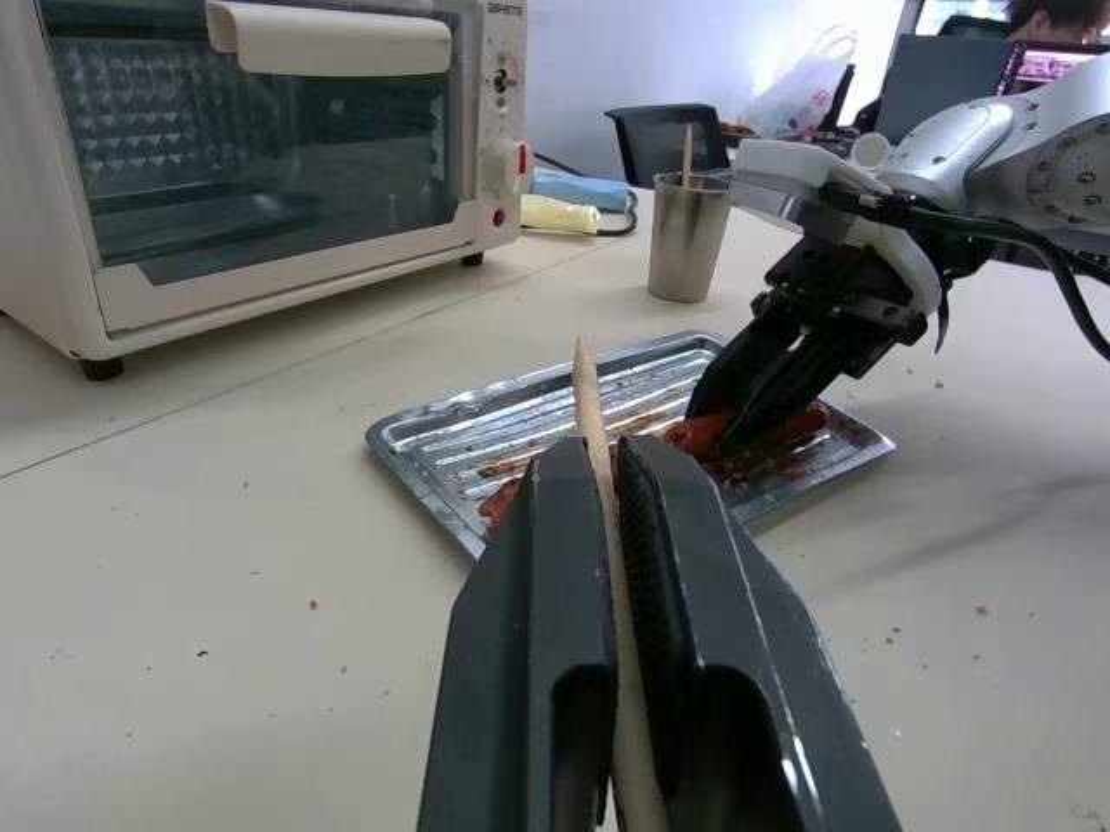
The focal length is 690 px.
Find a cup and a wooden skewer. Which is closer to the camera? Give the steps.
Cup: pixel (691, 215), depth ≈ 49.9 cm
Wooden skewer: pixel (633, 763), depth ≈ 6.5 cm
Depths: 6.5 < 49.9
Closer: wooden skewer
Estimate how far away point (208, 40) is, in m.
0.327
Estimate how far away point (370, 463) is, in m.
0.300
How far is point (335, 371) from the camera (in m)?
0.380
